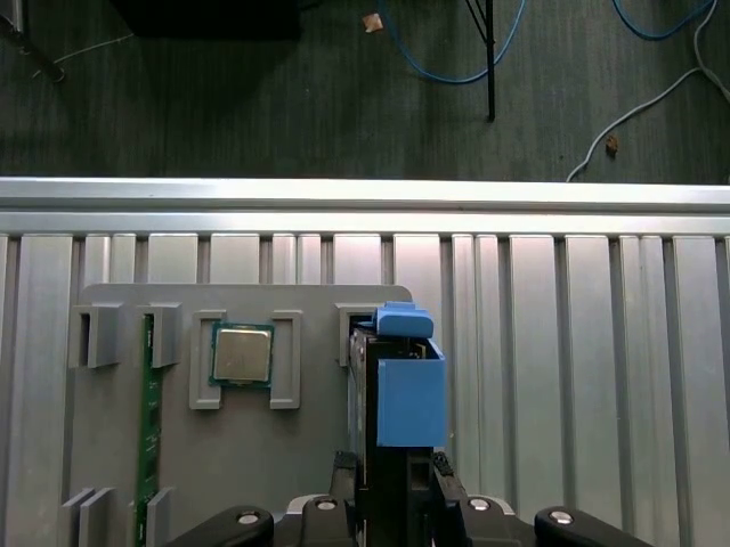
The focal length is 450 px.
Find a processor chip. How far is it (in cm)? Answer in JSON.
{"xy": [242, 347], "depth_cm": 26.6}
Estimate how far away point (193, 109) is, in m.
1.096
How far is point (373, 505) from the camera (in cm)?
13.1
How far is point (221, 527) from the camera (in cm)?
9.7
